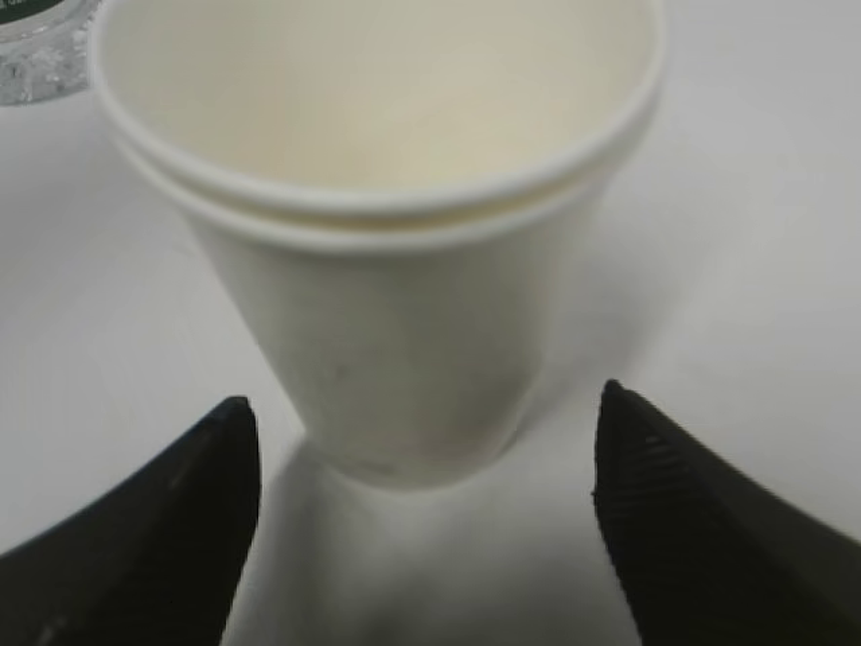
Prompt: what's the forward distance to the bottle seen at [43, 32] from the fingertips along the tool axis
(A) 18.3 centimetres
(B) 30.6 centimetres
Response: A

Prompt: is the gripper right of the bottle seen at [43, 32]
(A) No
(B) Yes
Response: B

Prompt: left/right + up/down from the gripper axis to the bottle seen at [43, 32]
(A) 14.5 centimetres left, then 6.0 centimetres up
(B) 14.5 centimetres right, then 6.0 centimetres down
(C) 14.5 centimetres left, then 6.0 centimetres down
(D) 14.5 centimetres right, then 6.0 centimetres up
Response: A

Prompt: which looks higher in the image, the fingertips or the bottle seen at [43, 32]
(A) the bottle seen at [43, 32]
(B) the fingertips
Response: A

